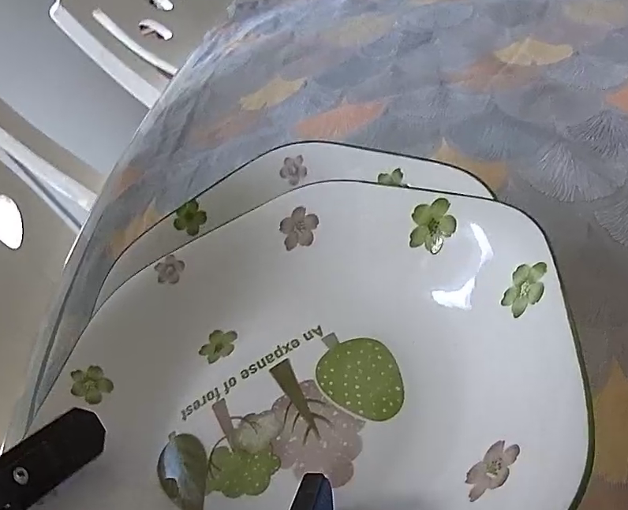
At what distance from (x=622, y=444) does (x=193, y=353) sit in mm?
166

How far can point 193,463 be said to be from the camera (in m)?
0.150

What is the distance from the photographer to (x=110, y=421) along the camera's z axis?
167 millimetres

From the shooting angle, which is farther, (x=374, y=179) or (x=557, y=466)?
(x=374, y=179)

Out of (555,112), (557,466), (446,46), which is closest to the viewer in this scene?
(557,466)

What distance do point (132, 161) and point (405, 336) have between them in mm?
312

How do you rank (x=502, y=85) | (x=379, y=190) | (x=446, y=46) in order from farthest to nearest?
1. (x=446, y=46)
2. (x=502, y=85)
3. (x=379, y=190)

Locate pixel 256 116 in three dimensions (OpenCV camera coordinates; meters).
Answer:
(-0.045, -0.103, 0.349)

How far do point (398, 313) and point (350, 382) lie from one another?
29mm

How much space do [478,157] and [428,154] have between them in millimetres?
27

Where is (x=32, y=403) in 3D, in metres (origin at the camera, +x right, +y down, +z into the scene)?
(-0.184, 0.081, 0.265)

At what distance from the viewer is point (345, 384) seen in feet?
0.493

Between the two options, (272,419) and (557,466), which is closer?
(557,466)

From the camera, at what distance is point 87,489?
0.463 feet

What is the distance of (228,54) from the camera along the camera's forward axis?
45.9cm

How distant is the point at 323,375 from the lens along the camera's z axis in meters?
0.156

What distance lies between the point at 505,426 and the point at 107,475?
13.3 cm

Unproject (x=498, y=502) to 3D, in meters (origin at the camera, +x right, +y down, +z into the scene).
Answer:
(0.039, 0.052, 0.089)

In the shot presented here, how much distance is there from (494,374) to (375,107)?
0.732 ft

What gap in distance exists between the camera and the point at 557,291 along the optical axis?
114 millimetres

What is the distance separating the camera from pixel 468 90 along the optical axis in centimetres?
28.6

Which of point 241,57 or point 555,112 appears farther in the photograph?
point 241,57

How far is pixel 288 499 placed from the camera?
0.126m
